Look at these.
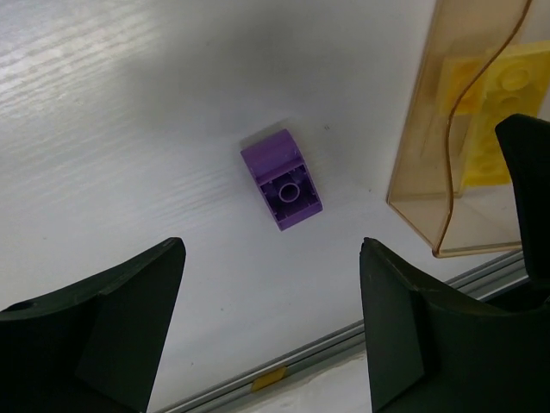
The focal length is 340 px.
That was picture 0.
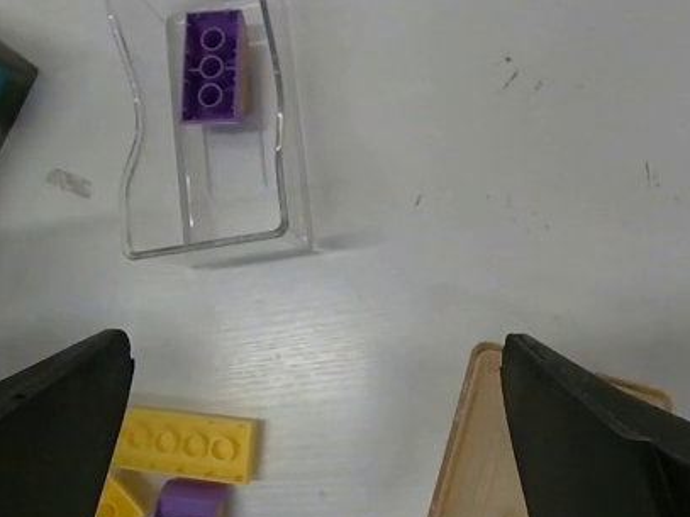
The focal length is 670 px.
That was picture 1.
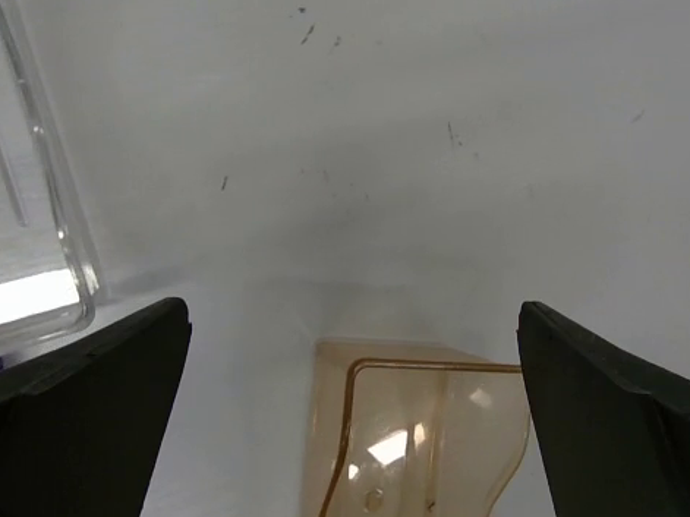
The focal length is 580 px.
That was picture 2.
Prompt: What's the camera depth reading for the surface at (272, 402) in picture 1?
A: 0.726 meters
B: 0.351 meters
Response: B

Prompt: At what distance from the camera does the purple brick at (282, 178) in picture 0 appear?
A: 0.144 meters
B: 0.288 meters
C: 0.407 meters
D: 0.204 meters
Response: D

